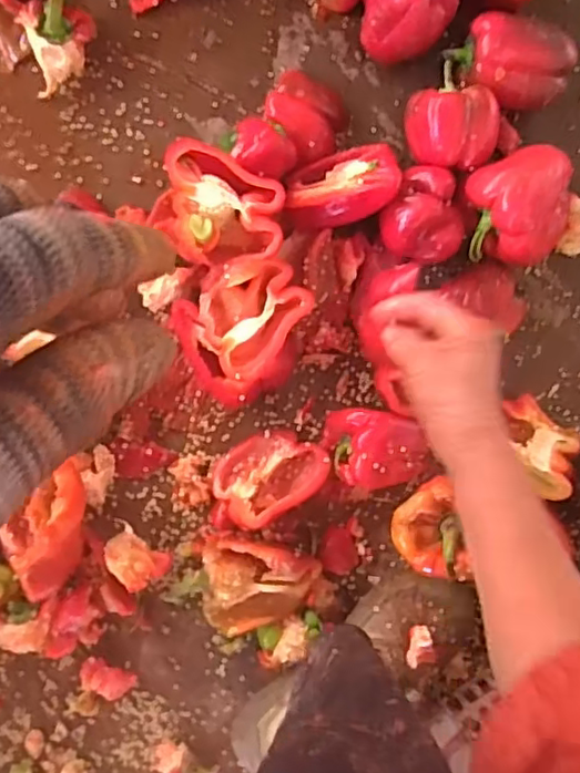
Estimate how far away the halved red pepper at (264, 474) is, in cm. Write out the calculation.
Opposite edges: (220, 511), (322, 446)
Real size ≈ 11.2 cm
Size in the image = √((322 - 220)² + (511 - 446)²) = 121 px
Focal length ≈ 690 px
Distance from the camera = focal length · real size / size in the image = 690 · 11.2 / 121 = 63.9 cm
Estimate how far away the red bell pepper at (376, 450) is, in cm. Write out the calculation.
Opposite edges: (326, 448), (428, 449)
Real size ≈ 9.6 cm
Size in the image = √((428 - 326)² + (449 - 448)²) = 102 px
Distance from the camera = focal length · real size / size in the image = 690 · 9.6 / 102 = 64.9 cm
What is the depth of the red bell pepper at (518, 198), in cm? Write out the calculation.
Opposite edges: (525, 146), (525, 267)
Real size ≈ 11.5 cm
Size in the image = 267 - 146 = 121 px
Distance from the camera = focal length · real size / size in the image = 690 · 11.5 / 121 = 65.6 cm
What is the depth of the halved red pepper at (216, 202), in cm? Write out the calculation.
Opposite edges: (154, 203), (284, 203)
Real size ≈ 11.1 cm
Size in the image = 284 - 154 = 130 px
Distance from the camera = focal length · real size / size in the image = 690 · 11.1 / 130 = 58.9 cm
